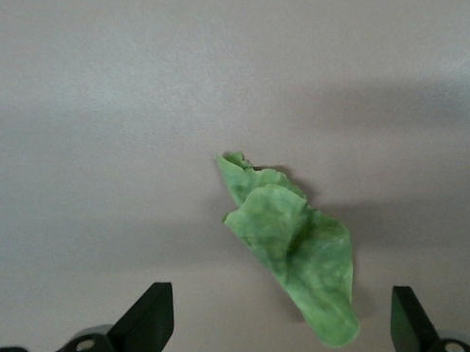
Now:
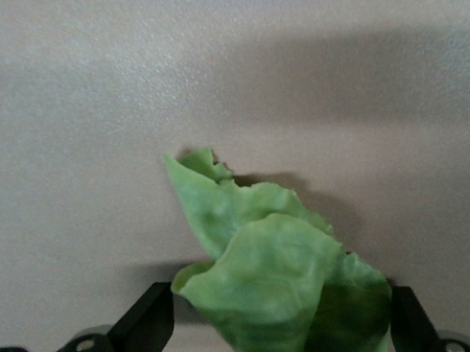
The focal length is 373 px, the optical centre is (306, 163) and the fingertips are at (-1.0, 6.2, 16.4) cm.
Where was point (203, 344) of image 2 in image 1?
[233, 263]
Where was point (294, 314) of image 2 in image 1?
[279, 232]
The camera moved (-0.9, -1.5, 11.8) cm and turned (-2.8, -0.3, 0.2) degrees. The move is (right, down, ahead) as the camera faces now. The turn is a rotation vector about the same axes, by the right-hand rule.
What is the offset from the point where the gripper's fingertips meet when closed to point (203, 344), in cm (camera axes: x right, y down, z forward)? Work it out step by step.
Match in image 1: (233, 263)
Lens distortion: small
Without the rotation = (233, 263) rotated by (2.8, 0.3, -0.2) degrees = (236, 244)
Shift in y = 244 - 344 = -100 px
Pixels from centre = 244 - 163 = 81 px
Depth = (focal length × move down - pixels from centre × move ahead) / shift = (373 × (-1.5) - 81 × 11.8) / (-100) = (-559.5 - 955.8) / (-100) = -1515.3 / (-100) = 15.2 cm
Right of the camera = (x - centre x) × depth / focal length = (203 - 306) × 15.2 / 373 = -4.2 cm
Down from the camera = (y - centre y) × depth / focal length = (344 - 163) × 15.2 / 373 = 7.4 cm
Offset = (right, down, depth) - fingertips = (-4.2, 7.4, 15.2) - (-1.0, 6.2, 16.4) = (-3.2, 1.2, -1.2) cm
Between the fingers? maybe
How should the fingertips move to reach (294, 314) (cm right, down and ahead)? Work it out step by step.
Match in image 1: (279, 232)
Lens distortion: small
Without the rotation = (279, 232) rotated by (2.8, 0.3, -0.2) degrees = (281, 213)
Shift in y = 213 - 314 = -101 px
Pixels from centre = 213 - 163 = 50 px
Depth = (focal length × move down - pixels from centre × move ahead) / shift = (373 × (-1.5) - 50 × 11.8) / (-101) = (-559.5 - 590) / (-101) = -1149.5 / (-101) = 11.4 cm
Right of the camera = (x - centre x) × depth / focal length = (294 - 306) × 11.4 / 373 = -0.4 cm
Down from the camera = (y - centre y) × depth / focal length = (314 - 163) × 11.4 / 373 = 4.6 cm
Offset = (right, down, depth) - fingertips = (-0.4, 4.6, 11.4) - (-1.0, 6.2, 16.4) = (0.6, -1.6, -5.0) cm
Between the fingers? no
